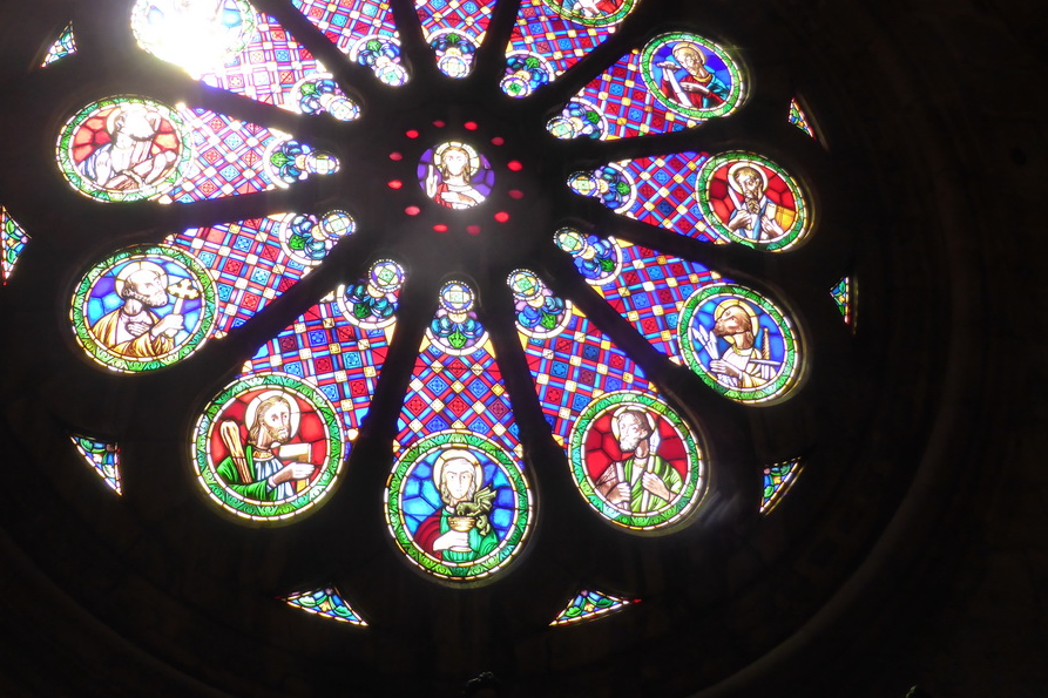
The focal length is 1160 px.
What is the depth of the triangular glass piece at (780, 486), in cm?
672.3
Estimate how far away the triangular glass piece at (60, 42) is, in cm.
721.1
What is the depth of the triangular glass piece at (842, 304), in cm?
742.2
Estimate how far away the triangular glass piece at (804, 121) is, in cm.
808.6
